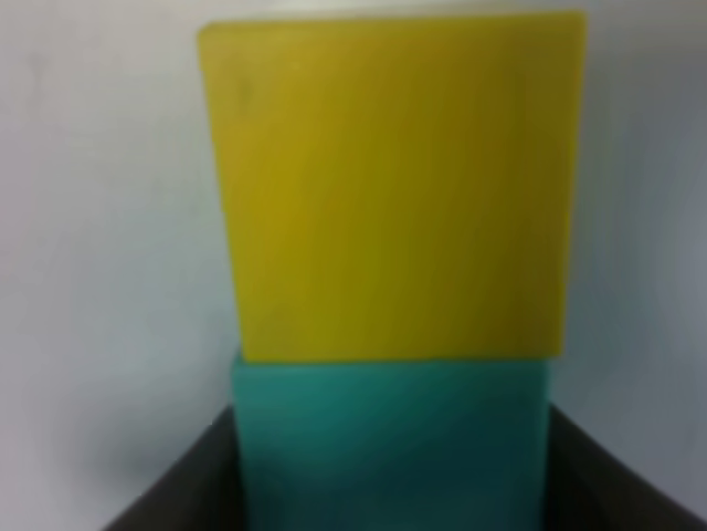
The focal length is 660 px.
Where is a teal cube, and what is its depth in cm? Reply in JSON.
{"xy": [392, 444], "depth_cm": 9.4}
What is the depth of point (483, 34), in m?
0.07
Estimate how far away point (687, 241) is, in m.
0.12
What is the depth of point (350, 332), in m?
0.09
